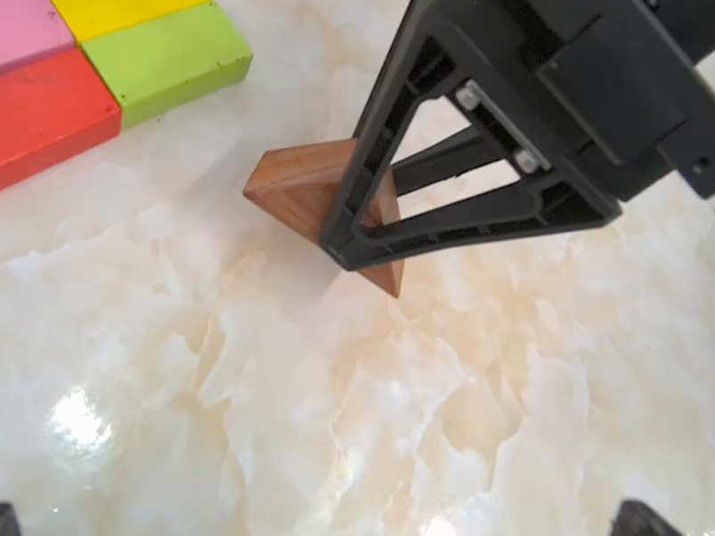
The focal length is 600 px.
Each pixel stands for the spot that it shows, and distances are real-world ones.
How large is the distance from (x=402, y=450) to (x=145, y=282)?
10.3 centimetres

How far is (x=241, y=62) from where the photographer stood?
0.761 feet

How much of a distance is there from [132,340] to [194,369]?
0.071 feet

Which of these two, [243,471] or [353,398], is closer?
[243,471]

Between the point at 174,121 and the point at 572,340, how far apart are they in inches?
7.31

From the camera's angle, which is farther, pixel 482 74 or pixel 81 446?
pixel 81 446

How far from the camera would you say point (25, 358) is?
0.576ft

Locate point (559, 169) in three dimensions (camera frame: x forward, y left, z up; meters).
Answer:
(0.132, -0.043, 0.020)

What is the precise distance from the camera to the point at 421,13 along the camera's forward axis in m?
0.129

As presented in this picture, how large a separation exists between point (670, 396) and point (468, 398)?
0.103 metres

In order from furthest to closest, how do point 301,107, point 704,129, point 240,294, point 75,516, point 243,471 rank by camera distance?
point 301,107 → point 240,294 → point 243,471 → point 75,516 → point 704,129

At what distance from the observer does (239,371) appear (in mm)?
201

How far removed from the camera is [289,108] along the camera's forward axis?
250 mm

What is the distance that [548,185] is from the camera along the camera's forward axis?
0.468 ft

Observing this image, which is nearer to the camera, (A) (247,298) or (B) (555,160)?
(B) (555,160)

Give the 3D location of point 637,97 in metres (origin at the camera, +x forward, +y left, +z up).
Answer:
(0.112, -0.051, 0.030)

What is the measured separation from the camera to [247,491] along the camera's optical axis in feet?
0.621

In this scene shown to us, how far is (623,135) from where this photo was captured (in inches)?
4.66

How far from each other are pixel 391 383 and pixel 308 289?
43 millimetres

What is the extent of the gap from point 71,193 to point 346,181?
100 millimetres

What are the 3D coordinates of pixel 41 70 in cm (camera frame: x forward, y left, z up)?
(19.4, 10.9, 6.4)

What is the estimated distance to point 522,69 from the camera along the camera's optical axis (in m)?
0.122

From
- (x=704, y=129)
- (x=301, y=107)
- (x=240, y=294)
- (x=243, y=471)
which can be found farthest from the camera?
(x=301, y=107)
